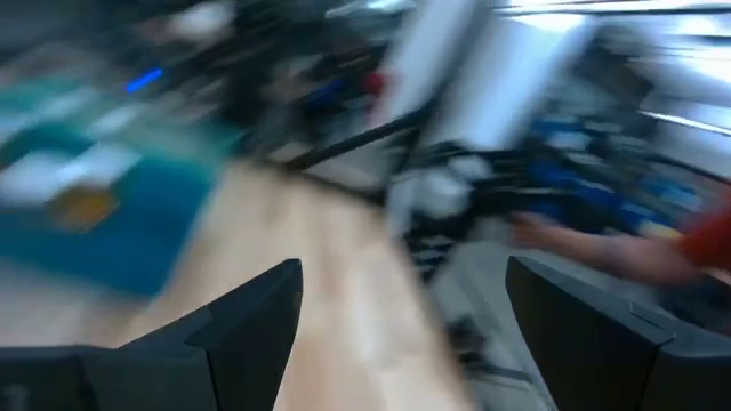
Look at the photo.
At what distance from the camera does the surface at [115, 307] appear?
30.3 centimetres

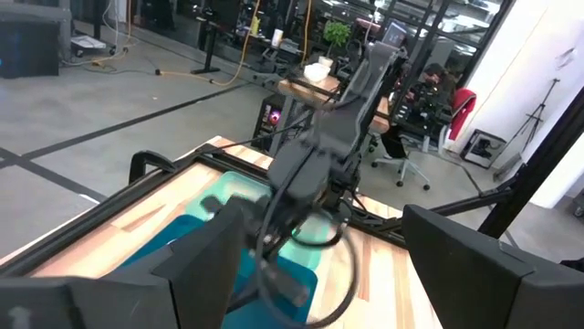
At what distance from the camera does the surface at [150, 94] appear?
351.9 centimetres

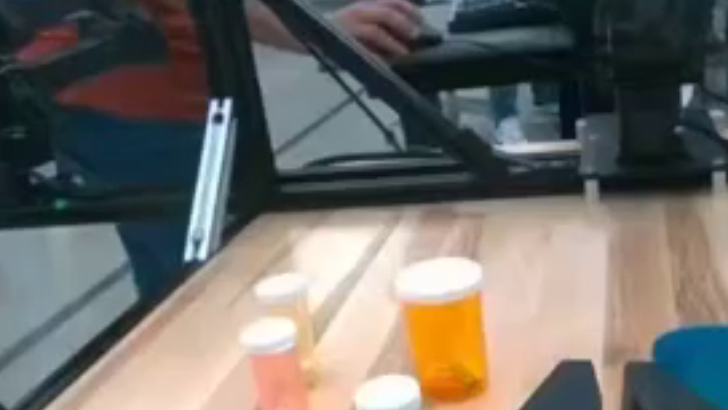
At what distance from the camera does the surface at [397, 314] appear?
50.6 centimetres

